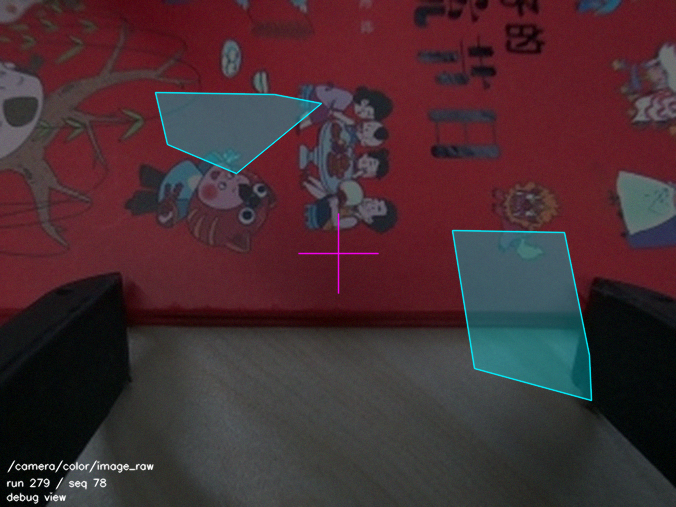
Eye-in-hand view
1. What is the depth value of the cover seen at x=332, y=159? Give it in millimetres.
96
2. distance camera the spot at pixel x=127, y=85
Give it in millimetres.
100
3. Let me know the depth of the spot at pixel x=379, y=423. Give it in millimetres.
110
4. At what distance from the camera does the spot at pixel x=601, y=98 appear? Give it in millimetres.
106
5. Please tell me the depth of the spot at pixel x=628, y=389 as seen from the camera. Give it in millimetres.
78
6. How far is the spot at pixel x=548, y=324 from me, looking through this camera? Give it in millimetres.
93
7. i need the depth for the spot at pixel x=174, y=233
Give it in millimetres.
90
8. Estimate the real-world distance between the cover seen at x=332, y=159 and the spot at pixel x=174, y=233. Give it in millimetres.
36
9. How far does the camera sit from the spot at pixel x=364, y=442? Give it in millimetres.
108
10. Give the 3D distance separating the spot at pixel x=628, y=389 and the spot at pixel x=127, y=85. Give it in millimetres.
114
